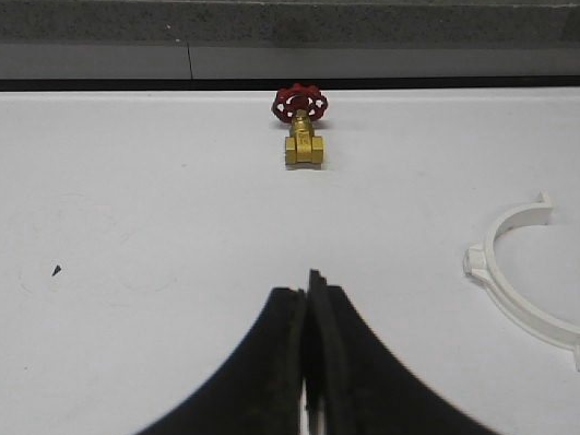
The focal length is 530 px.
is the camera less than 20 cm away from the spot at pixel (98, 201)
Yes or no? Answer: no
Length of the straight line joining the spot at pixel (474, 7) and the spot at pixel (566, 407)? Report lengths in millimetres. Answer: 353 mm
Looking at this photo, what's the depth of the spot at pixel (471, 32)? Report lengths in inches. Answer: 20.3 in
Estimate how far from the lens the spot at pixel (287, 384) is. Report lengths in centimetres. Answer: 8.0 cm
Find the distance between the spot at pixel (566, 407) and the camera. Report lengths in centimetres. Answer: 33.2 cm
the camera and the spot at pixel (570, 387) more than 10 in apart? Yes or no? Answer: yes
